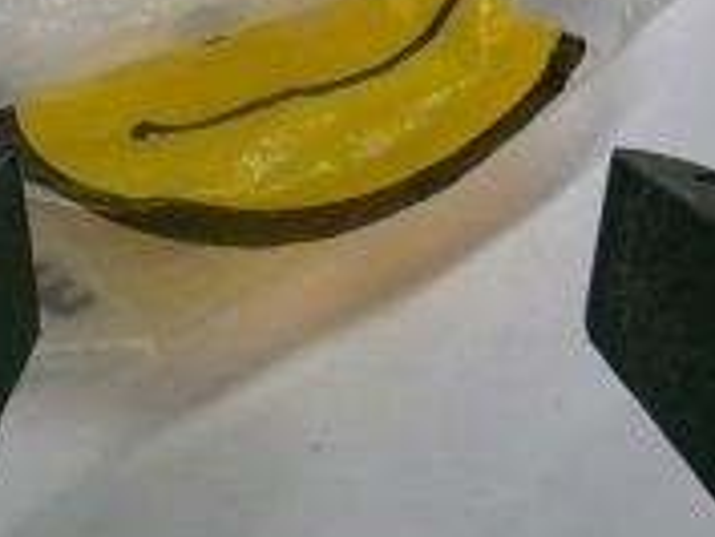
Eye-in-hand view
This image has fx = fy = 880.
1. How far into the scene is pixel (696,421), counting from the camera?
About 9.2 centimetres
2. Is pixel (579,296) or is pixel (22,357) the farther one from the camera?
Pixel (579,296)
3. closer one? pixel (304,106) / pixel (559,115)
Pixel (304,106)
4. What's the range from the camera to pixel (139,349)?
About 14.3 centimetres
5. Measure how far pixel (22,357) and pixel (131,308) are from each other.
About 5.0 centimetres
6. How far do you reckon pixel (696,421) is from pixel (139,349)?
About 8.6 centimetres
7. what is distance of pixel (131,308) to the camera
About 14.6 centimetres
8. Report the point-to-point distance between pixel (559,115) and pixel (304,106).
About 7.0 centimetres
